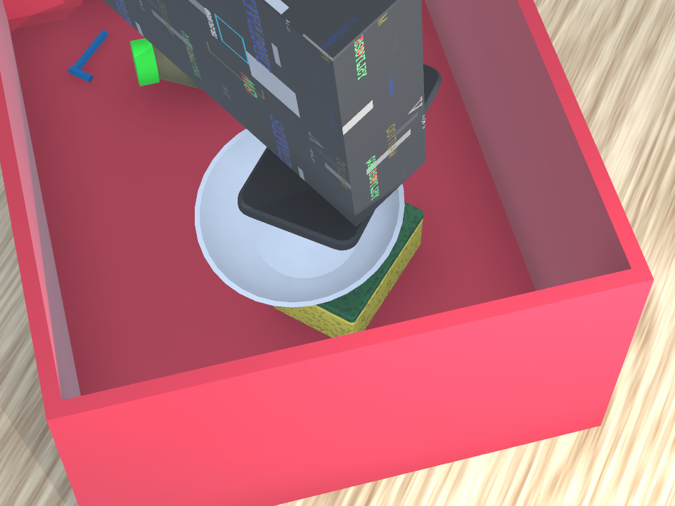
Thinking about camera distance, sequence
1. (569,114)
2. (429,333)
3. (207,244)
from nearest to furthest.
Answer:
(429,333) → (569,114) → (207,244)

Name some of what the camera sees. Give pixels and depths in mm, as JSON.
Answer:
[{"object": "hex key", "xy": [86, 57], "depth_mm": 1016}]

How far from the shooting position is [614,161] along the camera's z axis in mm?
983

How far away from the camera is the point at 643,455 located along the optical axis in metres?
0.875

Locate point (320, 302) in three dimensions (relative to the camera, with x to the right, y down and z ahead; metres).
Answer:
(-0.010, 0.028, 0.844)

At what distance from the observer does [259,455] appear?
0.793 meters

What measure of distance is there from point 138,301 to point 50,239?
73 mm

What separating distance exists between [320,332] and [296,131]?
0.175 meters

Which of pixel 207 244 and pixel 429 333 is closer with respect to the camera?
pixel 429 333

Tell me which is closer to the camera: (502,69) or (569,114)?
(569,114)

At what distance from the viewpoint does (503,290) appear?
0.928 meters

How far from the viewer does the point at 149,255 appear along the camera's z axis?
941 millimetres

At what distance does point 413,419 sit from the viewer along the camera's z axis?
31.76 inches

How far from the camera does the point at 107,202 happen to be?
0.961 m

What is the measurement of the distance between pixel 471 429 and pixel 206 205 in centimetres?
20.2

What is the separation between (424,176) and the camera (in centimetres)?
97.2

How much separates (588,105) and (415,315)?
0.202 meters

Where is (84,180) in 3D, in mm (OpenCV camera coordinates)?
(-163, -46, 969)
